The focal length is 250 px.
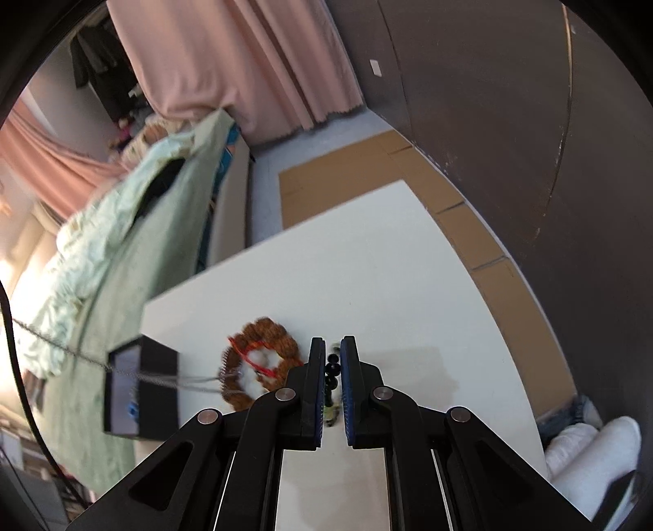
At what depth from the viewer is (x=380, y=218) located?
260 mm

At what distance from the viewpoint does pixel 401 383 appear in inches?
6.80

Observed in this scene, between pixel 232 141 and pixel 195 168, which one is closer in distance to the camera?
pixel 195 168

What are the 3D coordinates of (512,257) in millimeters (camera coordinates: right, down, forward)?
(530, -70, 592)

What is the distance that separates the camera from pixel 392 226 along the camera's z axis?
0.817ft

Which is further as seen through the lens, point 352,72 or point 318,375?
point 352,72

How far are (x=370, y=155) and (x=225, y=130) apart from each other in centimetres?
76.4

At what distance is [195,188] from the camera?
0.661 m

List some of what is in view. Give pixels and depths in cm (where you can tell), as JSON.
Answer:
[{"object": "black-and-green bead bracelet", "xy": [333, 369]}, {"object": "red cord", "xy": [245, 353]}, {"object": "black jewelry box", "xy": [138, 386], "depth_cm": 19.3}, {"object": "dark wall panel", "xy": [530, 122]}, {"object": "brown seed-bead bracelet", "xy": [265, 334]}, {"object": "table", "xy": [388, 286], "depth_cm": 21.8}]

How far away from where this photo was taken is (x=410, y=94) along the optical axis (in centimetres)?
74.2

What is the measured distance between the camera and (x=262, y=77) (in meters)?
1.055

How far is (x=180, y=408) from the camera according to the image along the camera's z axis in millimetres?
229

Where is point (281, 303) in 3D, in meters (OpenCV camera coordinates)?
(-0.050, 0.022, 0.253)

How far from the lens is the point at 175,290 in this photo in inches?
13.27

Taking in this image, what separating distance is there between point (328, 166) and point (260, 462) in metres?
1.249

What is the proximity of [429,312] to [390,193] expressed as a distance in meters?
0.151

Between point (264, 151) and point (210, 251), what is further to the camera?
point (264, 151)

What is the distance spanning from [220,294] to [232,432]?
255mm
